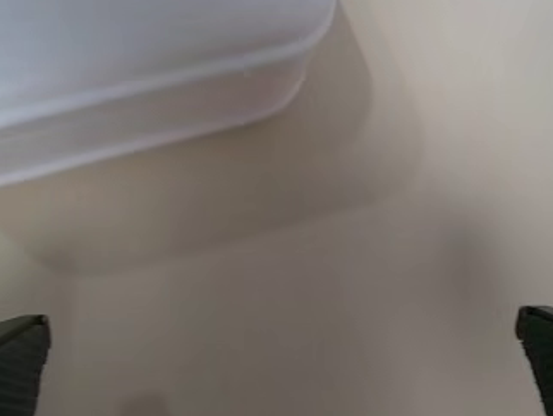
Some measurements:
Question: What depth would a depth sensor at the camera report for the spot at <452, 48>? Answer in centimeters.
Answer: 16.1 centimetres

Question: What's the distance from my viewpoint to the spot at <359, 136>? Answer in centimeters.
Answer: 14.6 centimetres

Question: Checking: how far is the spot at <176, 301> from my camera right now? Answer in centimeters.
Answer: 12.3 centimetres

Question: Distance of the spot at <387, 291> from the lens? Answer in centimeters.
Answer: 13.3 centimetres

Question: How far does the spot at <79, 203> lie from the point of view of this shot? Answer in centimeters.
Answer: 12.6 centimetres

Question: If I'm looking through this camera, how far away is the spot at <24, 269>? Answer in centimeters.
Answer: 11.9 centimetres

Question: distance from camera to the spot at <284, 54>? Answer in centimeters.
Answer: 11.7 centimetres

